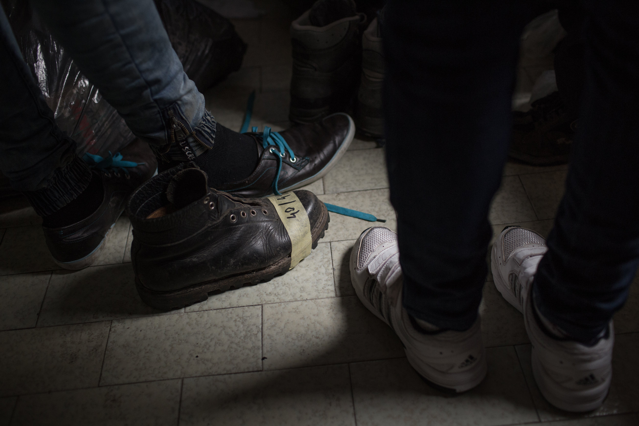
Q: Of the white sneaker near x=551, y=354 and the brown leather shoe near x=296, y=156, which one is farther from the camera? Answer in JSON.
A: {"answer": "brown leather shoe"}
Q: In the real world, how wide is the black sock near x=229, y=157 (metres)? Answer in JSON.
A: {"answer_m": 0.088}
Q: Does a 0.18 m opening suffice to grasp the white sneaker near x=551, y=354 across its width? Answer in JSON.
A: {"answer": true}
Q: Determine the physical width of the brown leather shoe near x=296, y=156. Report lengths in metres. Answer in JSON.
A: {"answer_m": 0.098}
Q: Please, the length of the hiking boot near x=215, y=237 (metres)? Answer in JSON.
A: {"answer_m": 0.256}
